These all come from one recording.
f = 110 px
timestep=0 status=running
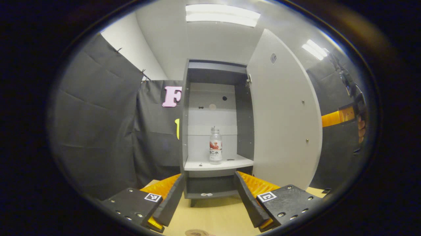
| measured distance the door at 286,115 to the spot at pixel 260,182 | 28.4 centimetres |
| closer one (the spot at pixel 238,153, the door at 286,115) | the door at 286,115 |
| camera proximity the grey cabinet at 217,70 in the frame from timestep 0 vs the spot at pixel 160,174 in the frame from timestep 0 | the grey cabinet at 217,70 in the frame from timestep 0 |
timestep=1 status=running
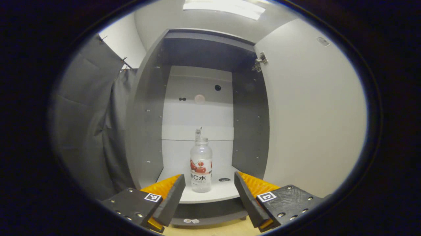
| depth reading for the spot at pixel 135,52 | 116.1 centimetres |
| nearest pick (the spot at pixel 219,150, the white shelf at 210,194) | the white shelf at 210,194 |
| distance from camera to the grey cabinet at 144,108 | 24.2 centimetres |
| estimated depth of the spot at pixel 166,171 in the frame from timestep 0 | 91.0 centimetres |
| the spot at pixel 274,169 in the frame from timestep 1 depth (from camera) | 21.9 centimetres |
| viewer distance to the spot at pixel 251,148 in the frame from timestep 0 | 54.0 centimetres |
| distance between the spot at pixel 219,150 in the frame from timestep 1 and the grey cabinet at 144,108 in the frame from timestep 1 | 42.0 centimetres |
